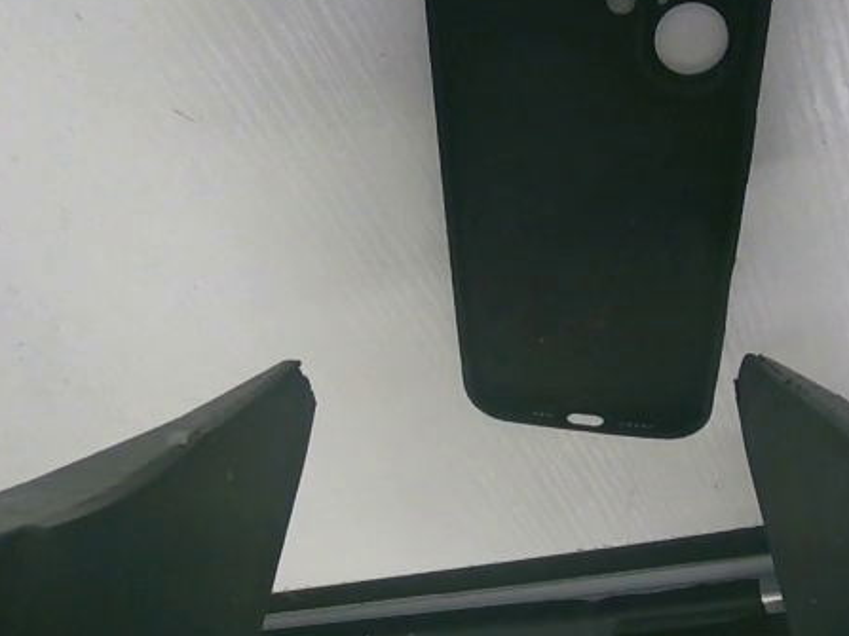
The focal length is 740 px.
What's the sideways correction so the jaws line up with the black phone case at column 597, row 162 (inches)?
0.7 in right or so.
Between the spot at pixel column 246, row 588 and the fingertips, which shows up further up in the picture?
The fingertips are further up in the picture.
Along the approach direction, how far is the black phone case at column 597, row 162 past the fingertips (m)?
The black phone case at column 597, row 162: 0.060 m.
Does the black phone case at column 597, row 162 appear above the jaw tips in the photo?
Yes.
